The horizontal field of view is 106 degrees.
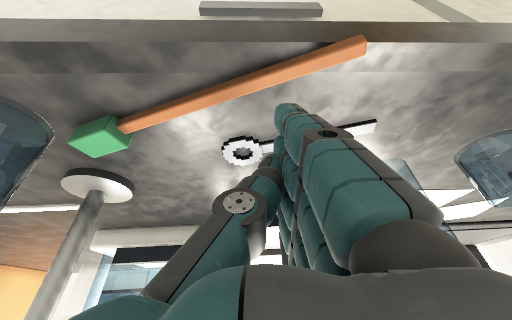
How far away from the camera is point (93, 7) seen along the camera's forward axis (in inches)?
12.73

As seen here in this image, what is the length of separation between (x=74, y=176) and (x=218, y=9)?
13.68 inches

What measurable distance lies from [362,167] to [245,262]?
0.216ft

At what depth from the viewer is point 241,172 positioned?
0.364 meters

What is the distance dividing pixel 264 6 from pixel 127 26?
0.188m

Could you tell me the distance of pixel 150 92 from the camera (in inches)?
8.64

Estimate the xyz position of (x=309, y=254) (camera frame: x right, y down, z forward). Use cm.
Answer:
(2.5, 4.3, 8.8)

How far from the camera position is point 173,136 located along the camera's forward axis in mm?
278

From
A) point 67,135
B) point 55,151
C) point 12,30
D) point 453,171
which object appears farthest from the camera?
point 453,171

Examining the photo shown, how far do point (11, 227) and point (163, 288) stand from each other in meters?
0.782

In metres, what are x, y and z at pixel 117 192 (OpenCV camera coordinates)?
(-0.259, 0.061, 0.361)

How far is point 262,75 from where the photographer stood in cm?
19.6

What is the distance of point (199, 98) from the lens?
0.213m

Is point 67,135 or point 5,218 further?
point 5,218

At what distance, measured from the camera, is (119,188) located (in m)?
0.353

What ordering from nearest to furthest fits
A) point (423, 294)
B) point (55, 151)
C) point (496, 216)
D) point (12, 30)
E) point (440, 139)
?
point (423, 294)
point (12, 30)
point (55, 151)
point (440, 139)
point (496, 216)

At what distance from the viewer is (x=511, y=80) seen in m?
0.233

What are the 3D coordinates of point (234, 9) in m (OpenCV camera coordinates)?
(-0.031, -0.216, 0.276)

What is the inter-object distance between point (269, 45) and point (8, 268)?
56.94 inches

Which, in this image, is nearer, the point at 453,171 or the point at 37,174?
the point at 37,174

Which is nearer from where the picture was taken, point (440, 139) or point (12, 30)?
point (12, 30)

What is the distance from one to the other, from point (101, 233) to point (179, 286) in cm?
64.5

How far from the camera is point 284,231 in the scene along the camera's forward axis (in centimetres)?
15.6
